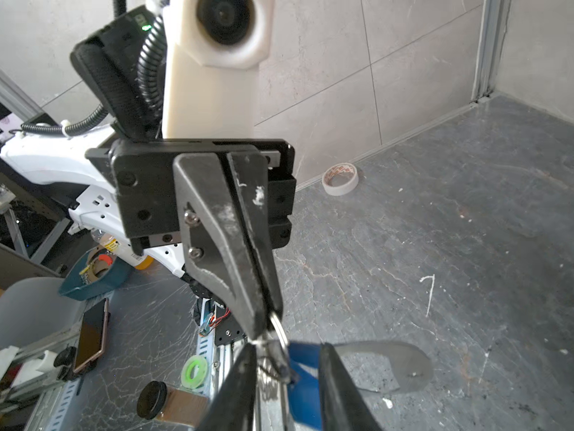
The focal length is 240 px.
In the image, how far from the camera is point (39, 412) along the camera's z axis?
21.89 inches

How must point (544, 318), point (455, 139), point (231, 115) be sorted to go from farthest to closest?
point (455, 139)
point (544, 318)
point (231, 115)

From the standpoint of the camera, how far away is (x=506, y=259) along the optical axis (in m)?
0.37

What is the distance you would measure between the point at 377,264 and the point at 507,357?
0.664ft

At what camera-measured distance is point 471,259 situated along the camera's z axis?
39.3 cm

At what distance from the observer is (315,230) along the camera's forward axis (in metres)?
0.57

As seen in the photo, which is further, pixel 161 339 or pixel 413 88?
pixel 413 88

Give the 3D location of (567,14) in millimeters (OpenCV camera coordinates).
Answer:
(514, -343, 445)

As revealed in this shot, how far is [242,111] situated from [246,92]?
11 mm

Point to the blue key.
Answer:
(303, 376)

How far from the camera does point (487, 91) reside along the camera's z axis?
25.70 inches

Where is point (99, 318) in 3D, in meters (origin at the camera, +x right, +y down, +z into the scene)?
(-0.497, 0.254, 0.639)

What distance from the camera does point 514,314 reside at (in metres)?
0.33

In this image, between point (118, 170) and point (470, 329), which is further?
point (470, 329)

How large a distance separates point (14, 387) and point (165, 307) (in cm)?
44.5

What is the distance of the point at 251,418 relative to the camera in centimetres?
8.1

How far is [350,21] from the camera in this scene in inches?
20.99

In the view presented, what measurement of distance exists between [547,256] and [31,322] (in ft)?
4.68
